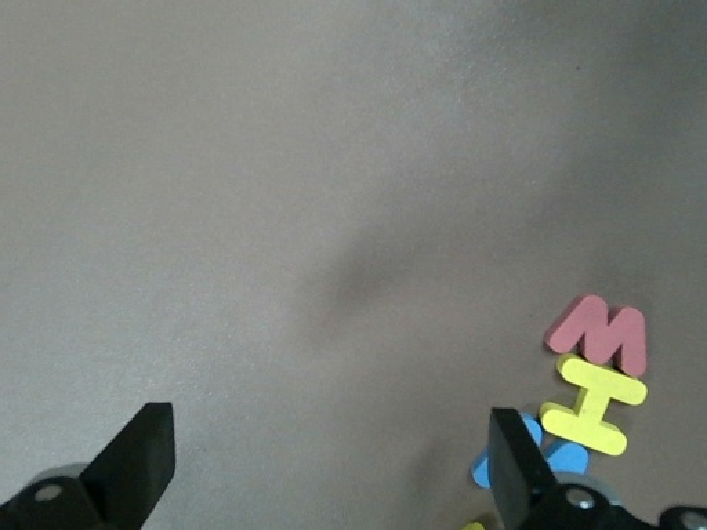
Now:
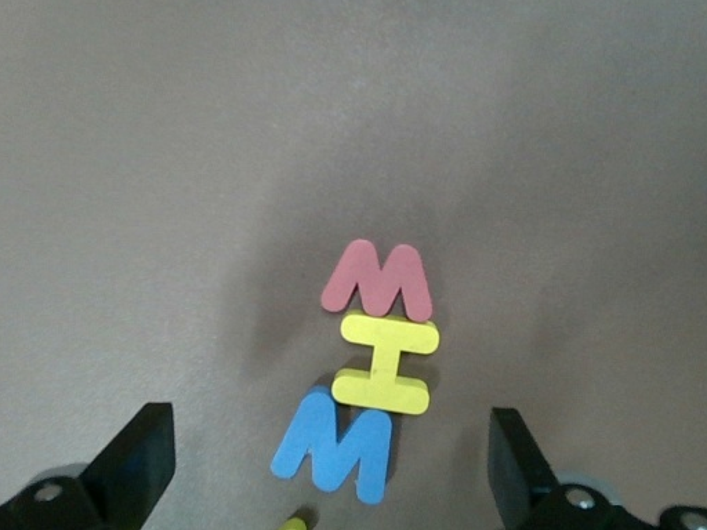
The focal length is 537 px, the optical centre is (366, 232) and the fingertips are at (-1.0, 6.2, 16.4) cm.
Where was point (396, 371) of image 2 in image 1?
[602, 415]
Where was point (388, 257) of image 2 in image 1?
[617, 316]
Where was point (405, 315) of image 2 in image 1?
[619, 368]
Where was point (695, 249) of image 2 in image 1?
out of view
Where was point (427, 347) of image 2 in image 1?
[634, 399]
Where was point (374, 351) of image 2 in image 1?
[588, 393]
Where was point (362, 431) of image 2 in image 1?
[561, 460]
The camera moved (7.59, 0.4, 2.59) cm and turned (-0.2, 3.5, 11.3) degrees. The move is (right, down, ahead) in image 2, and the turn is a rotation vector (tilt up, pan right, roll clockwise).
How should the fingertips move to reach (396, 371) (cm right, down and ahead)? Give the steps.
Same point in image 1: (602, 415)
Lens distortion: small
Without the rotation = (602, 415) rotated by (0.2, -3.5, -11.3) degrees = (594, 363)
Parallax in x = 594 − 396 = 198 px
Pixels from centre = 594 − 366 = 228 px
Depth = (focal length × move right − pixels from centre × move ahead) / parallax = (537 × 7.59 − 228 × 2.59) / 198 = (4075.83 − 590.52) / 198 = 3485.31 / 198 = 17.6 cm
Right of the camera = (x − centre x) × depth / focal length = (396 − 366) × 17.6 / 537 = 1.0 cm
Down from the camera = (y − centre y) × depth / focal length = (371 − 232) × 17.6 / 537 = 4.6 cm
From the fingertips = (right, down, depth) − fingertips = (1.0, 4.6, 17.6) − (-1.0, 6.2, 16.4) = (2.0, -1.6, 1.2) cm
Is that point where the fingertips would close? maybe
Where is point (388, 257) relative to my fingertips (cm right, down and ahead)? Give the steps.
Same point in image 1: (617, 316)
Lens distortion: small
Without the rotation = (617, 316) rotated by (0.2, -3.5, -11.3) degrees = (589, 266)
Parallax in x = 589 − 388 = 201 px
Pixels from centre = 589 − 366 = 223 px
Depth = (focal length × move right − pixels from centre × move ahead) / parallax = (537 × 7.59 − 223 × 2.59) / 201 = (4075.83 − 577.57) / 201 = 3498.26 / 201 = 17.4 cm
Right of the camera = (x − centre x) × depth / focal length = (388 − 366) × 17.4 / 537 = 0.7 cm
Down from the camera = (y − centre y) × depth / focal length = (257 − 232) × 17.4 / 537 = 0.8 cm
From the fingertips = (right, down, depth) − fingertips = (0.7, 0.8, 17.4) − (-1.0, 6.2, 16.4) = (1.7, -5.4, 1.0) cm
Is that point where the fingertips would close? no
